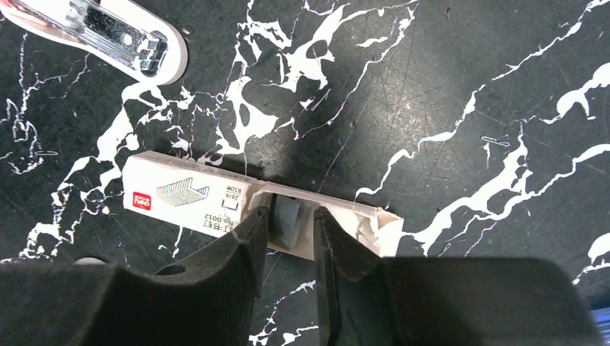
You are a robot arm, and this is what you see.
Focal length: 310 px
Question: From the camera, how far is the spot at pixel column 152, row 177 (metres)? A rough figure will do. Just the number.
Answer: 0.13

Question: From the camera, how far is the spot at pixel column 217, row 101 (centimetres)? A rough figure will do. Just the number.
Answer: 14

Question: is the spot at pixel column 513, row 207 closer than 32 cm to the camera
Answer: yes

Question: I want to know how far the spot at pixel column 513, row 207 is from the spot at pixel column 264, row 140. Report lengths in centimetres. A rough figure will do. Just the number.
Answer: 12

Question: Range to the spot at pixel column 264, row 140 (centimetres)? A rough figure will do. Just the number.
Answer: 15

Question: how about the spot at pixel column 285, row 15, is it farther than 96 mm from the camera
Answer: yes

